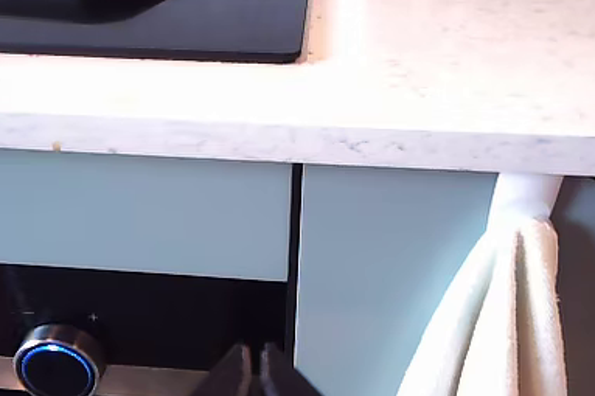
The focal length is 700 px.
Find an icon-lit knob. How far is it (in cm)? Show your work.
Location: (58, 359)
Opposite edges: (20, 344), (96, 383)
Size in pixels = sqrt((96 - 20)**2 + (383 - 344)**2) = 85 px
Real size ~ 4.9 cm
Depth = focal length * real size / size in pixels = 700 * 4.9 / 85 = 40.4 cm
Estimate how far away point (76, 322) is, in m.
0.409
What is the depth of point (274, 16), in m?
0.413
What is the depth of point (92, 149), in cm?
31.7
